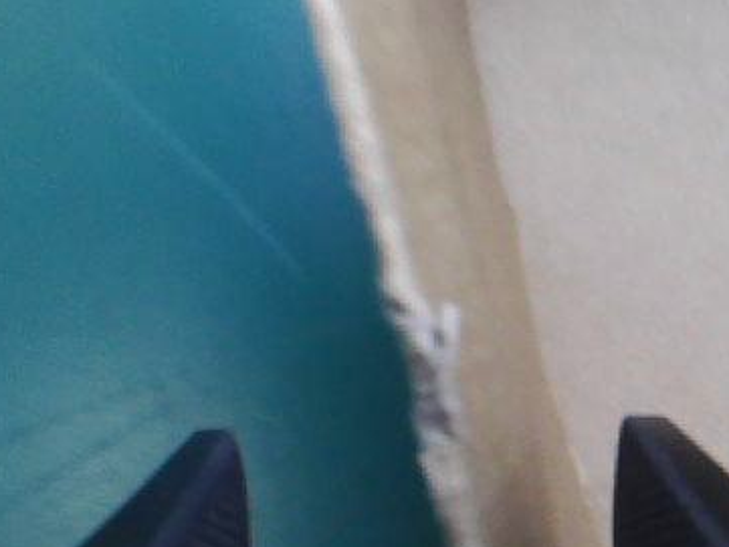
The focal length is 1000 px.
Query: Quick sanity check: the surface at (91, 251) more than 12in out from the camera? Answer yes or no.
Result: No
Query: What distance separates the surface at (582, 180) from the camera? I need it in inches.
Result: It's roughly 7.2in from the lens.
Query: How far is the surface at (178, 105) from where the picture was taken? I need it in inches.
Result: About 7.9in.
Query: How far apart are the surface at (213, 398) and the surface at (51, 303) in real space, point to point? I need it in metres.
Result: It's about 0.039m.
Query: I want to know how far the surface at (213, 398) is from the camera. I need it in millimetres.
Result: Roughly 210mm.
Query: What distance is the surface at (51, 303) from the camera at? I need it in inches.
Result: 8.4in from the camera.
